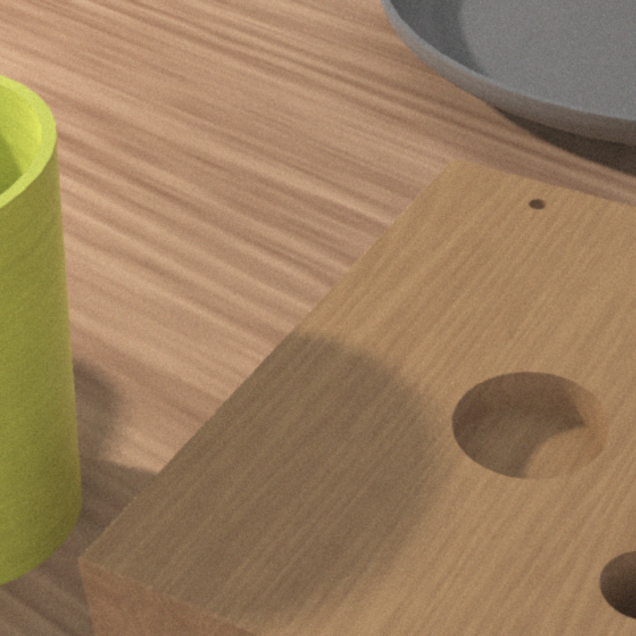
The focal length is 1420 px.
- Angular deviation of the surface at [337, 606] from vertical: 90°
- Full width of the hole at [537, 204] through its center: 0.5 cm
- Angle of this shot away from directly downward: 52°
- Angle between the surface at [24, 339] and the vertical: 6°
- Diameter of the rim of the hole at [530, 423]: 3.4 cm
